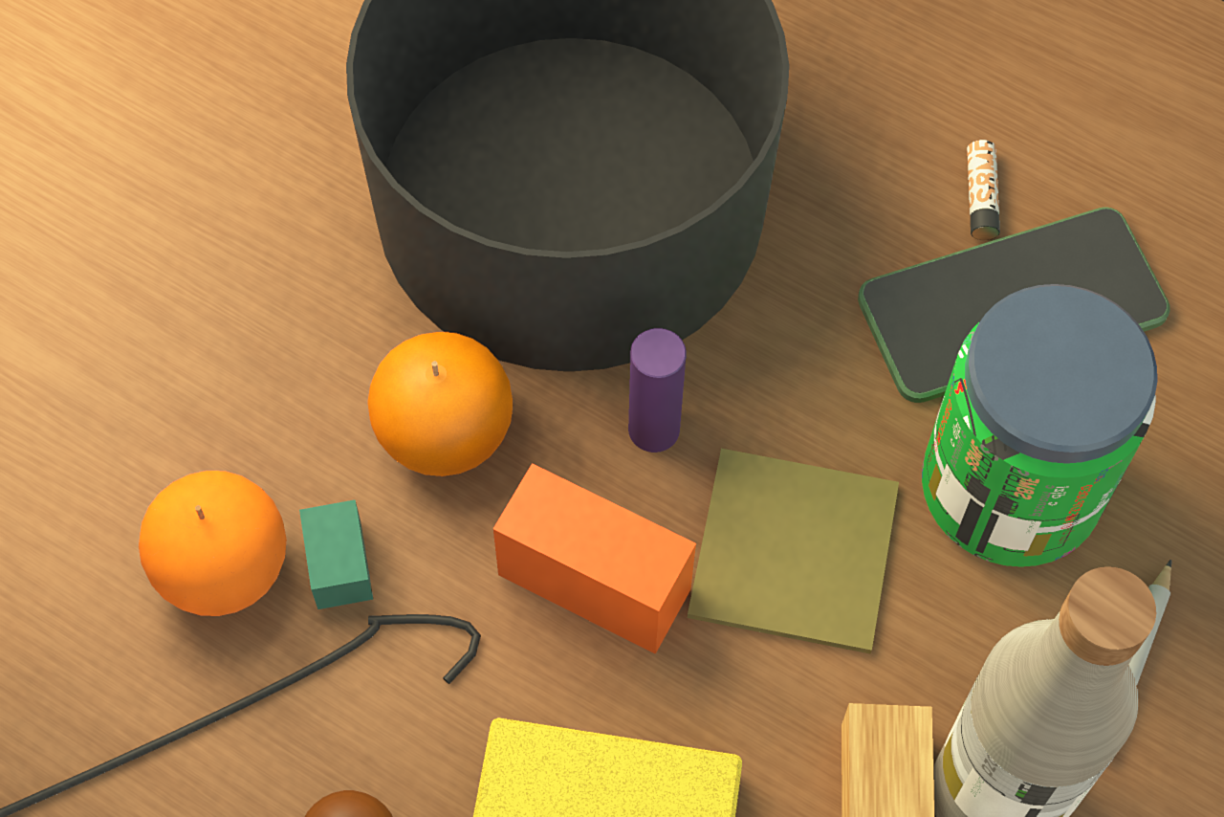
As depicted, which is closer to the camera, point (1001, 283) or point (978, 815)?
point (978, 815)

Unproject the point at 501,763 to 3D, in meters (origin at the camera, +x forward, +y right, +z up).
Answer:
(0.920, -0.047, -0.152)

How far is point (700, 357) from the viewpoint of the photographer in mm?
1034

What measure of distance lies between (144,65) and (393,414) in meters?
0.270

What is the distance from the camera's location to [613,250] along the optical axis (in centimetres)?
92.7

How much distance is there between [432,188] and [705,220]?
0.187m

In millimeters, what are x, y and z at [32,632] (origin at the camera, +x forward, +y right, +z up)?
(971, -262, -101)

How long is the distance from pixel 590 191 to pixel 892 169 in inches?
6.02

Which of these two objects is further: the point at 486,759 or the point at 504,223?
the point at 504,223

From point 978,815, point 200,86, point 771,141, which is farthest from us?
point 200,86

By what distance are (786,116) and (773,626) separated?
0.277 metres

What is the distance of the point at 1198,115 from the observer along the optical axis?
109.7cm

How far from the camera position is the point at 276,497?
3.283 feet

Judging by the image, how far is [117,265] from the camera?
3.458 feet

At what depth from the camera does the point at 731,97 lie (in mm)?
1079

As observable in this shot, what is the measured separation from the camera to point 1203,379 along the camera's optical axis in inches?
40.59

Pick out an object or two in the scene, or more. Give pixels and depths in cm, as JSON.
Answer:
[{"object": "phone", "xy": [976, 277], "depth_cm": 104.5}, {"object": "bottle", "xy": [1049, 706], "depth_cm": 78.3}]

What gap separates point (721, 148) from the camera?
108.1 cm
